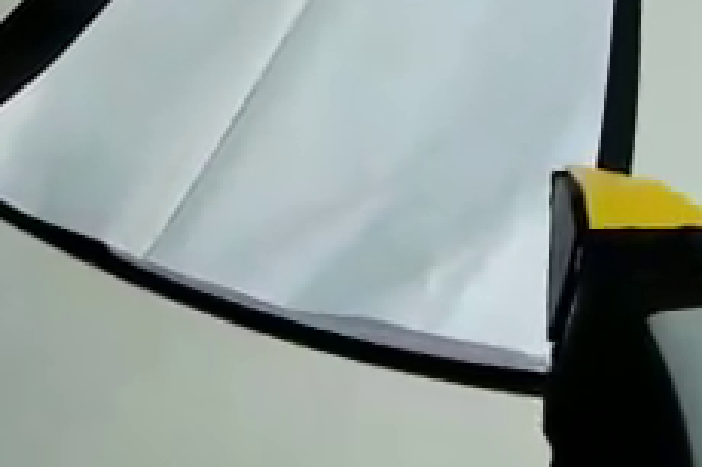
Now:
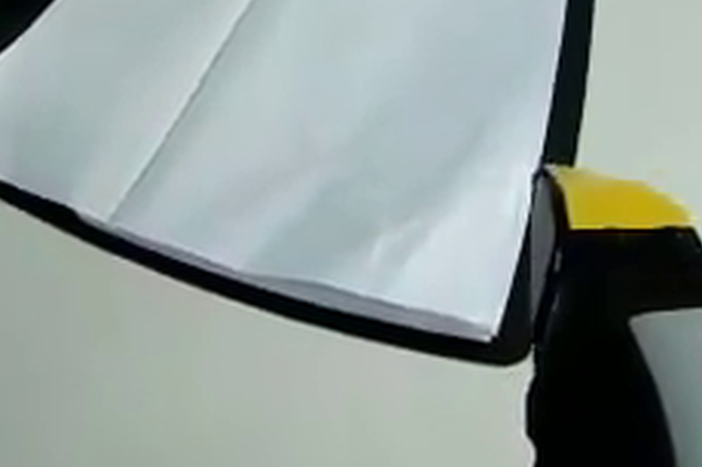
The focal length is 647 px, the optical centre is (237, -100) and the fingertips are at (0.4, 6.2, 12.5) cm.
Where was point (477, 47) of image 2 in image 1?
[526, 70]
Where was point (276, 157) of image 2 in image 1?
[321, 188]
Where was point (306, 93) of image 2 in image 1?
[350, 121]
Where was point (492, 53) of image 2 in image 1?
[541, 76]
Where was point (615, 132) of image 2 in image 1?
[667, 151]
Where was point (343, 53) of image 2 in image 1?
[387, 79]
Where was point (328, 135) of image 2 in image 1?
[375, 165]
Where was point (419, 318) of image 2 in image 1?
[472, 352]
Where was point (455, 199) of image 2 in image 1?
[511, 225]
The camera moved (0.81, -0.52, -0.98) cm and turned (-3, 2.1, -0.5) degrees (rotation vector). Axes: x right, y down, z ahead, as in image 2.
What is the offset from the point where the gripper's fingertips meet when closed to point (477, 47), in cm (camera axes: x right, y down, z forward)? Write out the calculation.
Match in image 1: (526, 70)
Lens distortion: too large to triangulate
Depth by eye ≈ 30.6 cm
Right of the camera ≈ 12.1 cm
Down from the camera ≈ 7.4 cm
From the fingertips = (right, down, depth) − fingertips = (12.1, 7.4, 30.6) − (0.4, 6.2, 12.5) = (11.7, 1.2, 18.1) cm
Would the fingertips close on that exact spot? no
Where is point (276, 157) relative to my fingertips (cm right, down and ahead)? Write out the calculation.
Match in image 1: (321, 188)
Lens distortion: too large to triangulate
Depth by eye ≈ 29.1 cm
Right of the camera ≈ 1.8 cm
Down from the camera ≈ 12.2 cm
From the fingertips = (right, down, depth) − fingertips = (1.8, 12.2, 29.1) − (0.4, 6.2, 12.5) = (1.4, 6.0, 16.6) cm
Would the fingertips close on that exact spot? no
